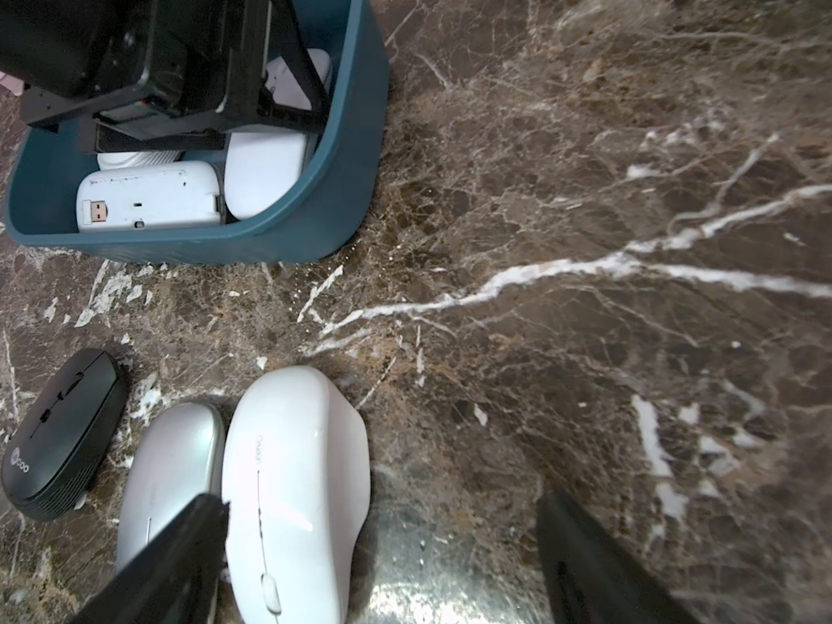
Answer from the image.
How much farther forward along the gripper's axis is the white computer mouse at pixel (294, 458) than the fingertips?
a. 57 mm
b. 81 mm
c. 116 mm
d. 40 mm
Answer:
a
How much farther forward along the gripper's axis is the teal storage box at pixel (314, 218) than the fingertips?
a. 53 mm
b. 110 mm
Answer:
b
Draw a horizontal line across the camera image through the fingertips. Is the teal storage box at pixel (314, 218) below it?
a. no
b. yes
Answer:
a
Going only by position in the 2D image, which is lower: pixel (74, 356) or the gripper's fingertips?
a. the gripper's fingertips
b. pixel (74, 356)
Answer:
a
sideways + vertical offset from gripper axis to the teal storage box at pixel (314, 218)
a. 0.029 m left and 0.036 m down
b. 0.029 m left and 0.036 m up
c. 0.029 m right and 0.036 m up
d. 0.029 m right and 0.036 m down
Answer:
b
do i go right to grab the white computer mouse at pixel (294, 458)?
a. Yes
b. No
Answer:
b
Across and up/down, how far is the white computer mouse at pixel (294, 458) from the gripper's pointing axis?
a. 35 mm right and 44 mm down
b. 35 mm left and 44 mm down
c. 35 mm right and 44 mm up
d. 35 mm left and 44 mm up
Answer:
b
